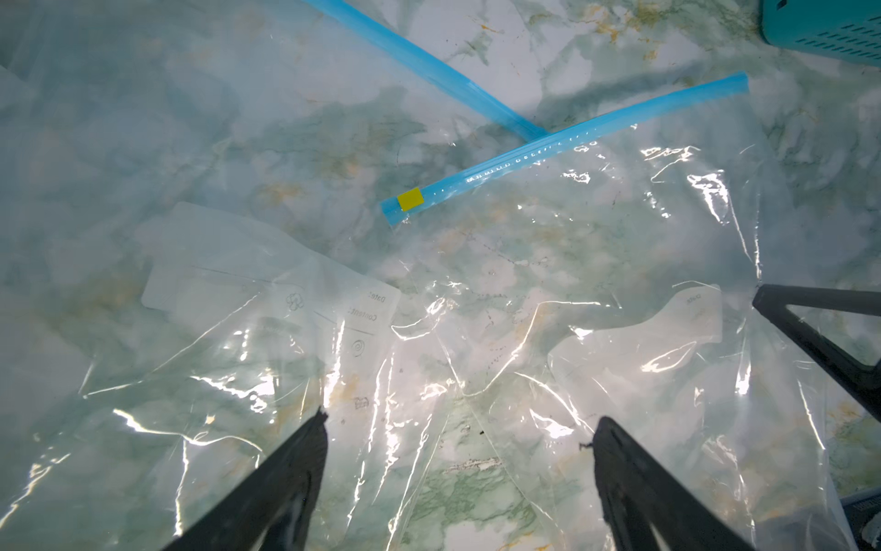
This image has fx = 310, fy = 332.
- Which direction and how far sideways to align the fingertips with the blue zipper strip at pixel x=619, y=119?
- right: 125 mm
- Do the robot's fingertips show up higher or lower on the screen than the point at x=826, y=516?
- higher
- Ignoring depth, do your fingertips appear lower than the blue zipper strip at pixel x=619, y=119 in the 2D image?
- yes
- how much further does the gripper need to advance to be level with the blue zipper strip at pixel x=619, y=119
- 192 mm
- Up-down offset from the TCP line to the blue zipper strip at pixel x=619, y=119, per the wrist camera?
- up: 71 mm
